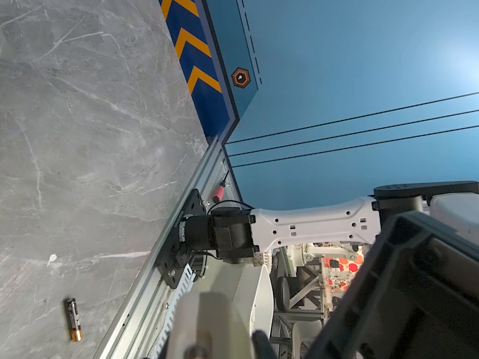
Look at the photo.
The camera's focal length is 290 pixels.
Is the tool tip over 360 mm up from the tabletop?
no
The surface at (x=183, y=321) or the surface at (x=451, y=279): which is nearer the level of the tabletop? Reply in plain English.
The surface at (x=183, y=321) is lower.
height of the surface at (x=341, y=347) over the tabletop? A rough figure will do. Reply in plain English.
It's 285 mm up.
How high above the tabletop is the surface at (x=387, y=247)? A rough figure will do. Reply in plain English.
It's 303 mm up.
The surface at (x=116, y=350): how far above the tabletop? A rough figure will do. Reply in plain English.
It's 0 mm up.
